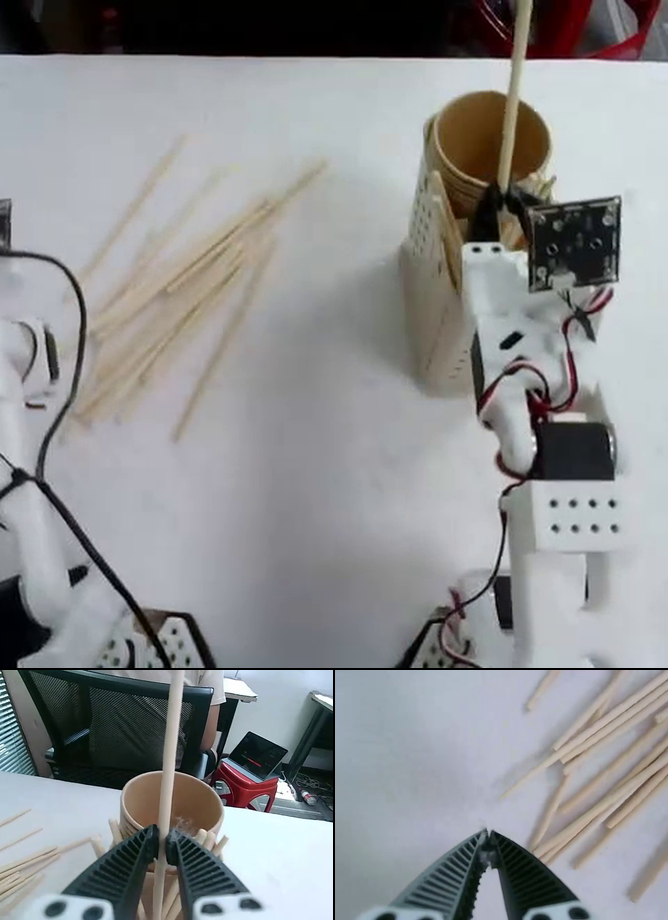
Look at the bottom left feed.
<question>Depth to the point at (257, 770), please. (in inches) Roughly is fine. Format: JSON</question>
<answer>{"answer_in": 46}</answer>
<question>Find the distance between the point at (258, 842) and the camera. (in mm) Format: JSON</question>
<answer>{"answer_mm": 412}</answer>
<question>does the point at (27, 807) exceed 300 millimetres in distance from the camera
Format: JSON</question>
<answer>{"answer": true}</answer>
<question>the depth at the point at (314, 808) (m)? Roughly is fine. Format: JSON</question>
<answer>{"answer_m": 1.76}</answer>
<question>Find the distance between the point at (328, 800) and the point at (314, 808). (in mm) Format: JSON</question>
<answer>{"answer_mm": 193}</answer>
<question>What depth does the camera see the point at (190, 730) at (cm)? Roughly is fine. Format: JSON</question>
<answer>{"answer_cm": 54}</answer>
